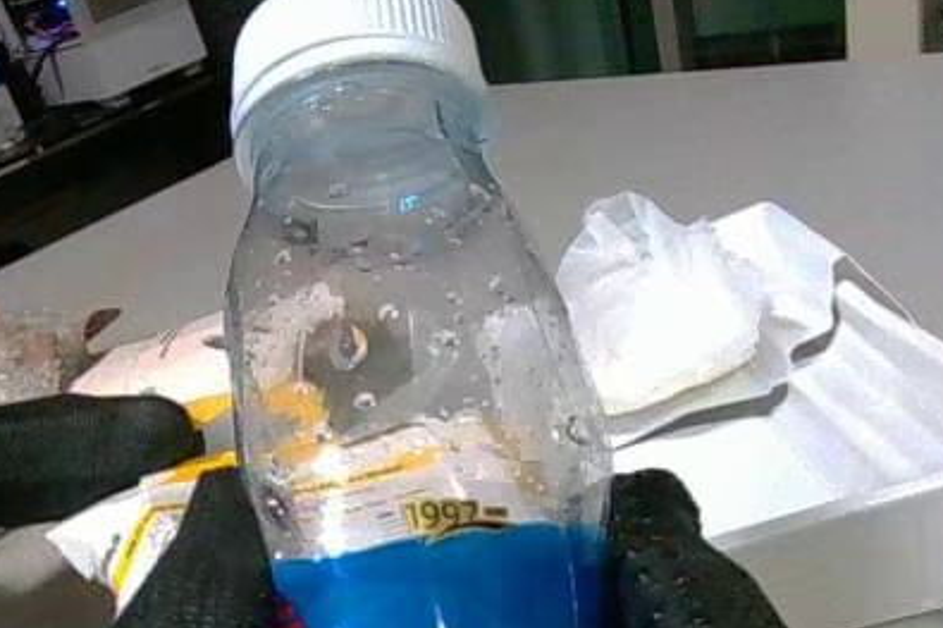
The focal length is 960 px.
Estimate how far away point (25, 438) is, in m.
0.225
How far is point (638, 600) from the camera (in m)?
0.075
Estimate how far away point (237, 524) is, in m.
0.084
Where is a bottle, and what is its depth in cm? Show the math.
Pixel: (418, 419)
Endpoints: (257, 504), (591, 487)
Apparent size = sqrt((591 - 257)^2 + (504 - 487)^2) = 334 px
Real size ≈ 2.9 cm
Depth = focal length * real size / apparent size = 960 * 2.9 / 334 = 8.3 cm
